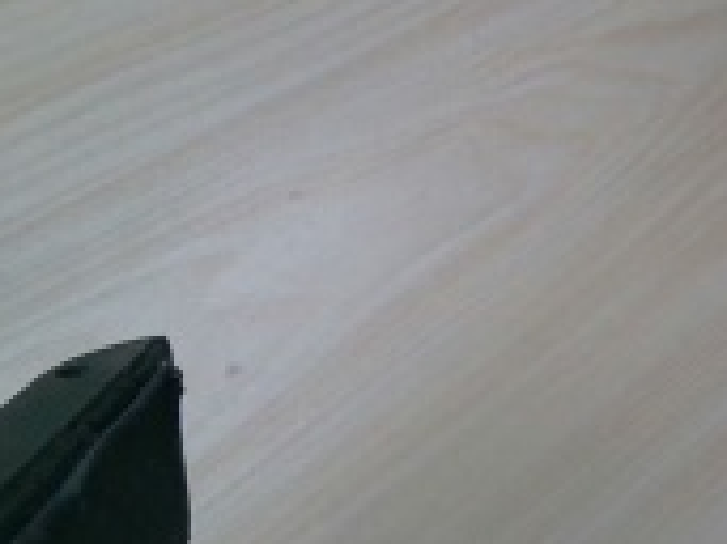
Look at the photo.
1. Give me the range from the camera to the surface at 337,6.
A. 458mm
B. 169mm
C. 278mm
C
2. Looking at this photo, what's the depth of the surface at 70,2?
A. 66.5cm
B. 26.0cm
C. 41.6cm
B
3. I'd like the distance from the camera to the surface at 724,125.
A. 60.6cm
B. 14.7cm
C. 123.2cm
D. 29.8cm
D
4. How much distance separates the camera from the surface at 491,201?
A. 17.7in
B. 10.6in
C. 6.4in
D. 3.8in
B
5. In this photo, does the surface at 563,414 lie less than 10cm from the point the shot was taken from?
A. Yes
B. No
B
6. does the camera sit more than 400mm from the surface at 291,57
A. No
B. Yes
A
